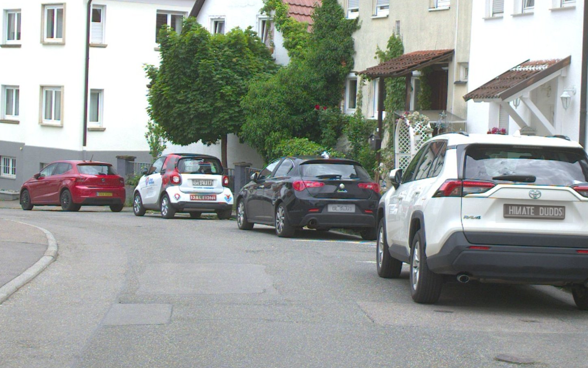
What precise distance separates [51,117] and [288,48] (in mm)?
12672

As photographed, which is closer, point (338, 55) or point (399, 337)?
point (399, 337)

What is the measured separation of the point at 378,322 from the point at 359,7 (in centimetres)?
2376

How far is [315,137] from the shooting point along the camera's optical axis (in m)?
33.9

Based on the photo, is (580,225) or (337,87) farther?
(337,87)

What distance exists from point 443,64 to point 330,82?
568 cm

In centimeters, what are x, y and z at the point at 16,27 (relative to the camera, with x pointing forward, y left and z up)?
(5305, 1057, 591)

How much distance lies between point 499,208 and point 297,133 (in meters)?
22.2

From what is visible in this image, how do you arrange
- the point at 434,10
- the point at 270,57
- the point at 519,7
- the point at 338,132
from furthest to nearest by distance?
the point at 270,57 → the point at 338,132 → the point at 434,10 → the point at 519,7

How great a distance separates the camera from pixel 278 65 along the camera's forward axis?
3886 centimetres

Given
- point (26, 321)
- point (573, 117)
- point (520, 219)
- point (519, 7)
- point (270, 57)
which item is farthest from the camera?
point (270, 57)

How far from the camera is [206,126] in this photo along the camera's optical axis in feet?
125

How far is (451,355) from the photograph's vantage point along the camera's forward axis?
10.2 metres

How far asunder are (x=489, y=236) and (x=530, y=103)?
45.6 ft

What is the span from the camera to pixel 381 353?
10.1 m

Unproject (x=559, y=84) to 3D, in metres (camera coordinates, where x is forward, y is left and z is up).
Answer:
(25.16, -4.76, 1.77)

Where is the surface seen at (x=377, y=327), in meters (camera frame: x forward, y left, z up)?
(11.74, -0.70, -1.19)

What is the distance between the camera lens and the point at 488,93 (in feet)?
83.5

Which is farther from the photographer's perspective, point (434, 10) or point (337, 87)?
point (337, 87)

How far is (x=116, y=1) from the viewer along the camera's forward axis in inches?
1874

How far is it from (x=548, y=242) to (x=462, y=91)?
17.4 meters

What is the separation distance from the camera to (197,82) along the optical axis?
37919mm

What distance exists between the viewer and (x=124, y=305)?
42.5ft
